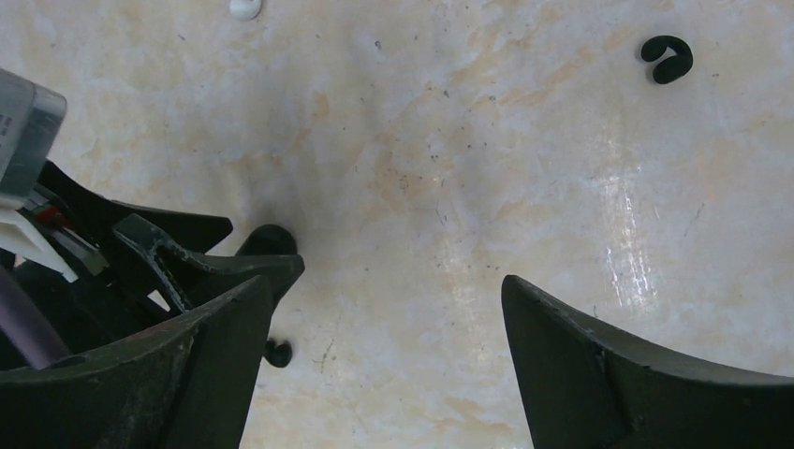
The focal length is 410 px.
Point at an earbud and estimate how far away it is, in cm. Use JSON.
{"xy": [670, 69], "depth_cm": 22.1}
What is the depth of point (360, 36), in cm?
27.0
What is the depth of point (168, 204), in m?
0.332
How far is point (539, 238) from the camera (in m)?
0.261
